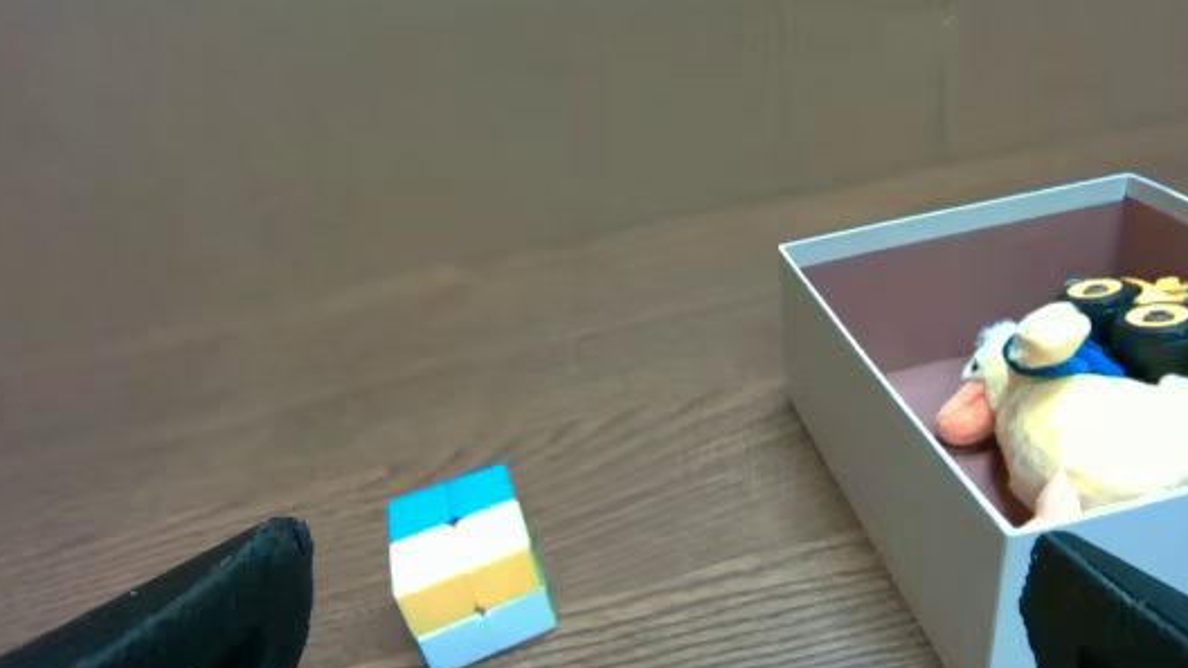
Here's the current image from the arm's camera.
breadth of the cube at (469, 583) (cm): 4.9
